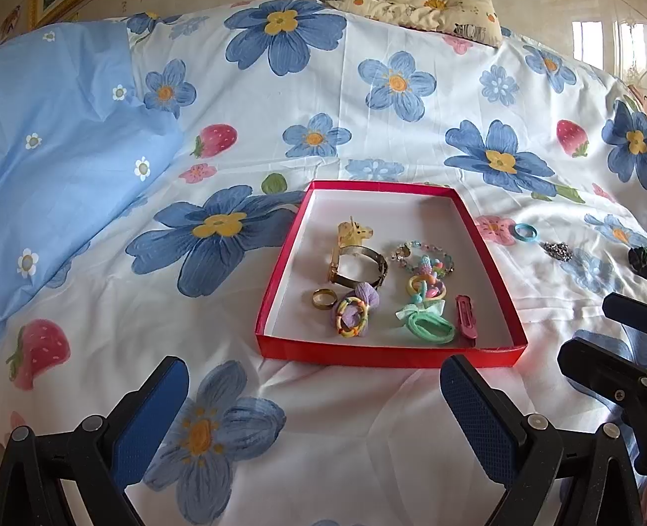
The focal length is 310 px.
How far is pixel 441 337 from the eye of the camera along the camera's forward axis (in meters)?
0.25

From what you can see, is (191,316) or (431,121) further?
(431,121)

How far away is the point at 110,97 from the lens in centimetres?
56.8

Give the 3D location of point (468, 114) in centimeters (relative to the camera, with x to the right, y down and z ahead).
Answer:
(34.8, -35.4, 61.7)

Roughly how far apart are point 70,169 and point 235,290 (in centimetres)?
44.6

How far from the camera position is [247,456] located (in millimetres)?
184

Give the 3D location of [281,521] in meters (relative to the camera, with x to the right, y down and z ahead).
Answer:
(-0.025, 0.164, 0.144)

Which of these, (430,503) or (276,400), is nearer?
(430,503)

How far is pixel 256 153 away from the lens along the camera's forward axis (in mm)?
643

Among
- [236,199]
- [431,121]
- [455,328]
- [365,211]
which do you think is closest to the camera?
[455,328]

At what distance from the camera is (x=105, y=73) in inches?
21.25

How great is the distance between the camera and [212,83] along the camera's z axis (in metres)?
0.58

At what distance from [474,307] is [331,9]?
65.0 cm

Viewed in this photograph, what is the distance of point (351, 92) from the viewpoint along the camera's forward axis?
1.940ft

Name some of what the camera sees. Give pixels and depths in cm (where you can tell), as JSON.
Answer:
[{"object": "dark red hair clip", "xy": [466, 317], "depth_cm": 25.9}, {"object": "green hair tie", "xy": [426, 324]}, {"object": "gold watch", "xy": [359, 264], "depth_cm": 34.6}, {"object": "gold ring", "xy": [324, 297]}, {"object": "blue ring", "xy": [525, 233]}, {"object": "shallow red box", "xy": [388, 355], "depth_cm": 22.9}]

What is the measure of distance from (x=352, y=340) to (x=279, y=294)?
86 millimetres

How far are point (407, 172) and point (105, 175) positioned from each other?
24.08 inches

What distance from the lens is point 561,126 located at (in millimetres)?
605
